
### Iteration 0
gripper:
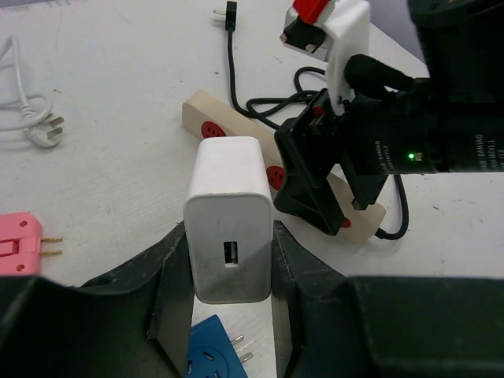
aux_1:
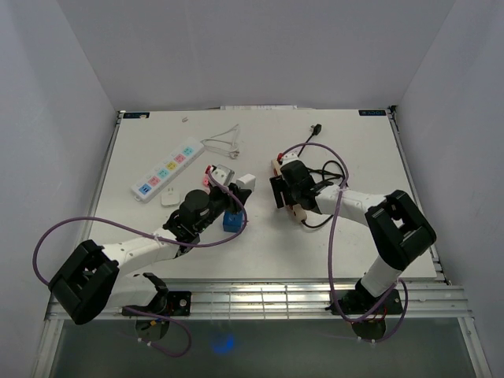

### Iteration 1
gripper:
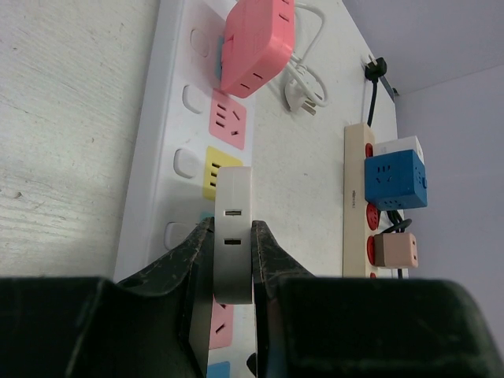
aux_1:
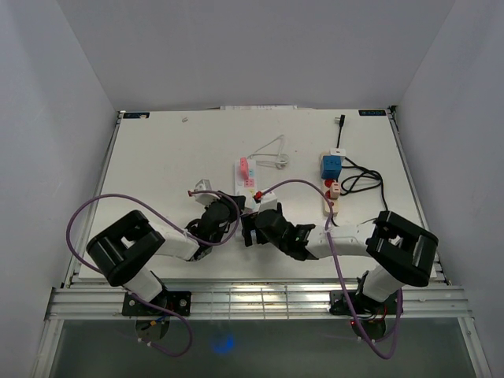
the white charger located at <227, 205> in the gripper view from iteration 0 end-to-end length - 73 millimetres.
